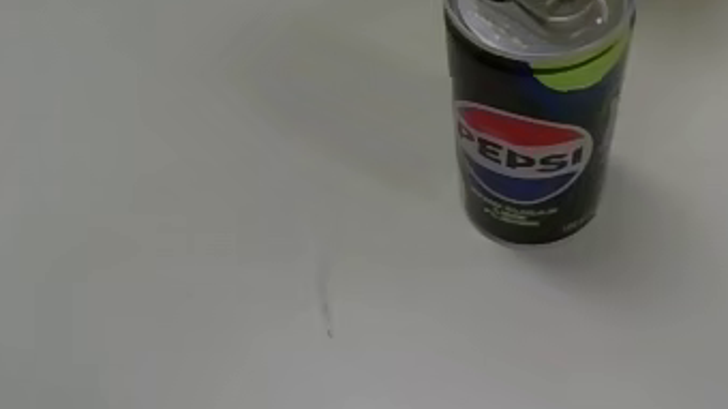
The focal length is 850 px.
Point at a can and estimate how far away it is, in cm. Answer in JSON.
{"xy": [536, 39], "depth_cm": 21.7}
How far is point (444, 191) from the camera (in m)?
0.311
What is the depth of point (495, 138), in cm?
24.7
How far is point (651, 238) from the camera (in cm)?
29.3
